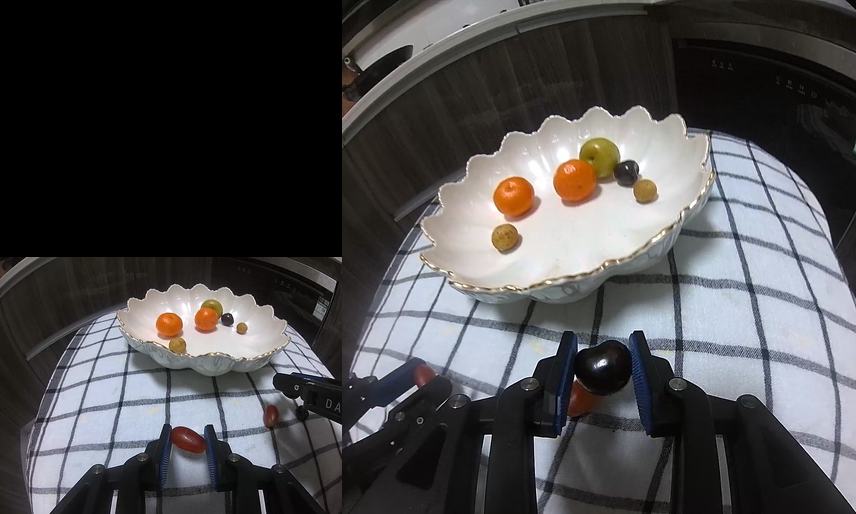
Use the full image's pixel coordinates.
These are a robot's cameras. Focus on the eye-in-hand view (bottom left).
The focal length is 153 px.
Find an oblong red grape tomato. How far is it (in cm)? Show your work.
Position in the image: (189, 443)
Edge pixels: (183, 450), (193, 430)
Size in pixels = sqrt((193 - 183)^2 + (450 - 430)^2) = 22 px
Real size: about 1.7 cm
Depth = focal length * real size / size in pixels = 153 * 1.7 / 22 = 11.8 cm
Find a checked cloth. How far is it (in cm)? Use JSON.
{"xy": [103, 407], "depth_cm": 17.0}
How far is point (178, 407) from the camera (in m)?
0.178
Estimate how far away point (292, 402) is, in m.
0.183
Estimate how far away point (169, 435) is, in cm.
10.4
